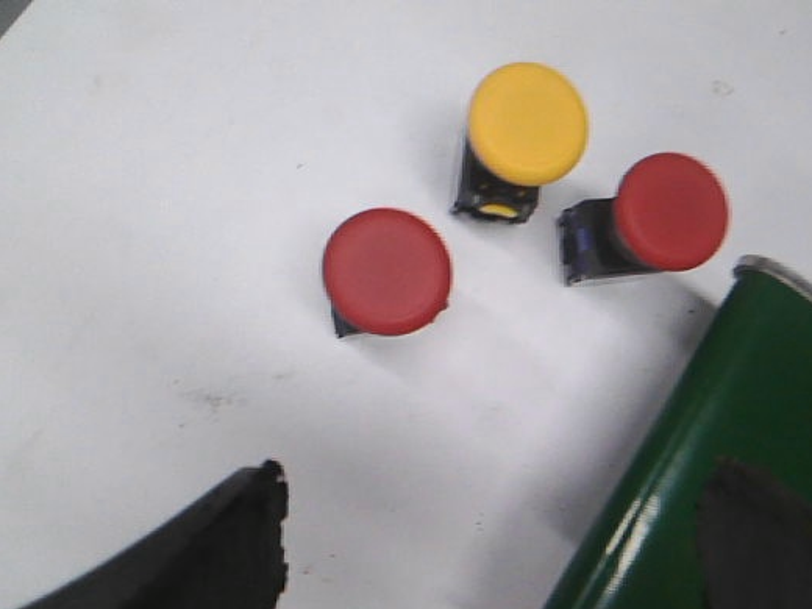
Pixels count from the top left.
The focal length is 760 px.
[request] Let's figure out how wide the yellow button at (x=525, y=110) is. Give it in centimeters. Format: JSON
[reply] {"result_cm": 3.7}
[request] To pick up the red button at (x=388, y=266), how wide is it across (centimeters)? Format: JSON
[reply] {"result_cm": 3.7}
